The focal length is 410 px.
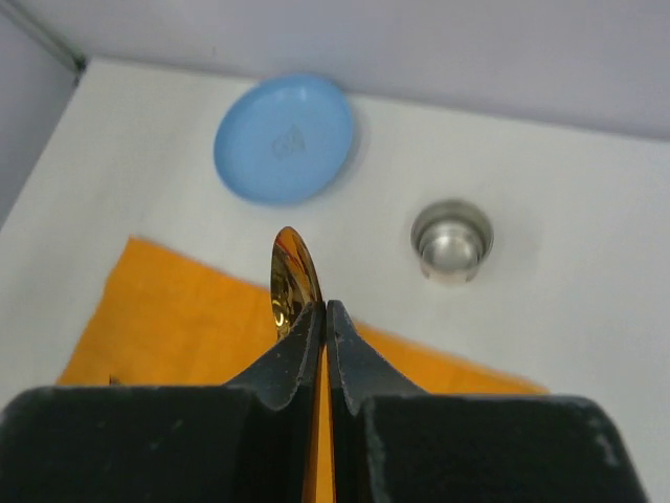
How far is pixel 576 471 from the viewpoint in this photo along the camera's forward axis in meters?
0.03

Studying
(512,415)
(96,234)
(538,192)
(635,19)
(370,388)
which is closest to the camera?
(512,415)

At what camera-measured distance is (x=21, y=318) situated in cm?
60.1

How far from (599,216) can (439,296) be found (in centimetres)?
20.1

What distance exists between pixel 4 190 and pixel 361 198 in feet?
2.13

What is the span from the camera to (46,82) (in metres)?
0.74

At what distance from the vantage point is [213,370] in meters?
0.50

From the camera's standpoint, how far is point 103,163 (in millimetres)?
661

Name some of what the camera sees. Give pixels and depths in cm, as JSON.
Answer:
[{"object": "gold spoon", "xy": [292, 275], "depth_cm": 16.0}, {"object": "cup", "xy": [451, 240], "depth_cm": 46.4}, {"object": "plate", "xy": [284, 136], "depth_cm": 59.2}]

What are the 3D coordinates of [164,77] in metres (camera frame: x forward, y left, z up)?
(0.695, 0.291, 0.304)

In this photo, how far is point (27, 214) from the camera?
0.67m

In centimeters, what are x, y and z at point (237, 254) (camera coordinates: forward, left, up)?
(55.0, 13.1, 0.1)

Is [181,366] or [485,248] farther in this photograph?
[181,366]

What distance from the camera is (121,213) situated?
619mm

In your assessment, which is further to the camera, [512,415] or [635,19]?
[635,19]

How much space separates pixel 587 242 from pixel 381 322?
0.808ft

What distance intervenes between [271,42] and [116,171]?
0.32m

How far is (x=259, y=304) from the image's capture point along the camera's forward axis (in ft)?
1.70
